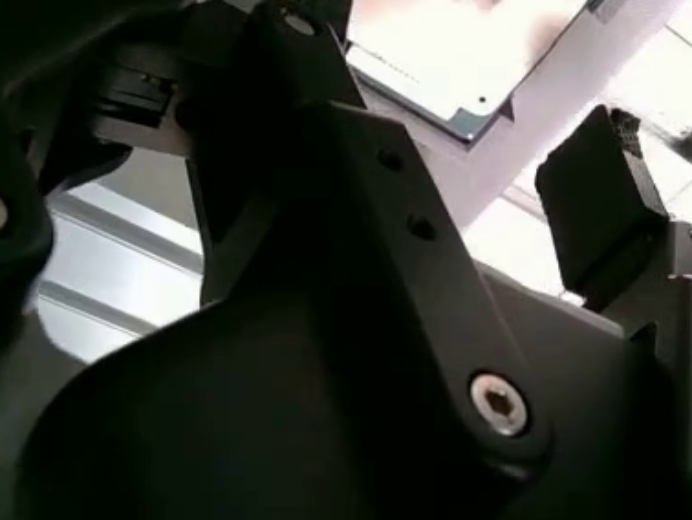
[INFO] point (237, 422) vs point (374, 37) farther: point (374, 37)
[INFO] point (409, 220) distance to camera: 8 centimeters
[INFO] measured depth of point (110, 44): 10 centimeters
[INFO] point (237, 422) → point (193, 240) length: 17 centimeters
[INFO] point (39, 352) depth value: 7 centimeters
[INFO] point (409, 220) to point (110, 44) straight line: 5 centimeters
